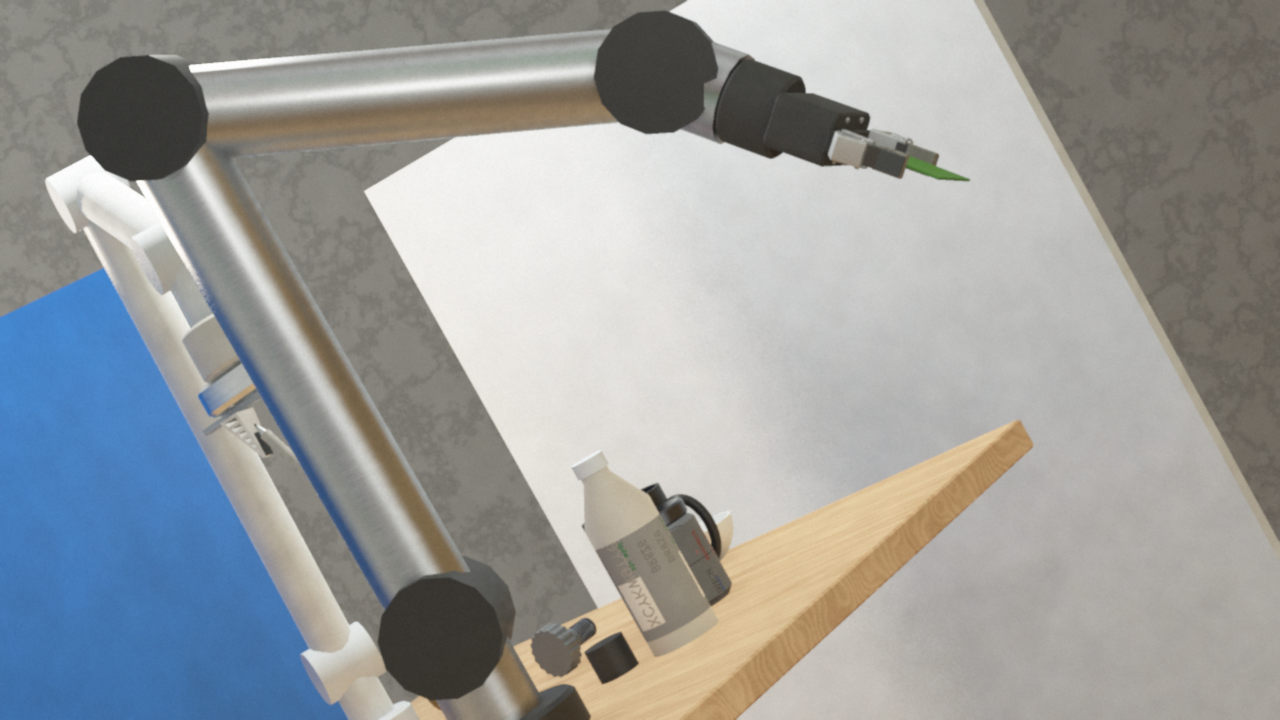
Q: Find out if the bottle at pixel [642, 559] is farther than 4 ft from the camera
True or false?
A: True.
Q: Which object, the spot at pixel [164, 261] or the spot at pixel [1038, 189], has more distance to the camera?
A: The spot at pixel [1038, 189].
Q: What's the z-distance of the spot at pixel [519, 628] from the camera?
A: Around 17.5 ft.
